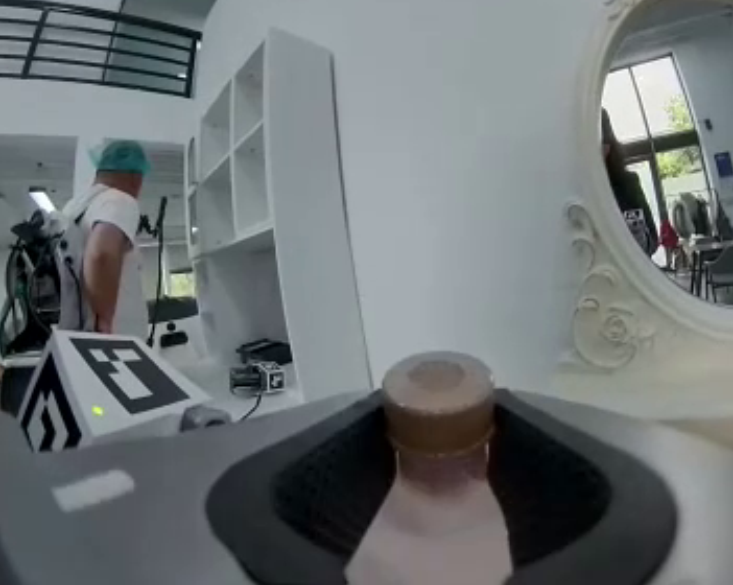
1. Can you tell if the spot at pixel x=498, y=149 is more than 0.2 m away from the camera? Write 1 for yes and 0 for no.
1
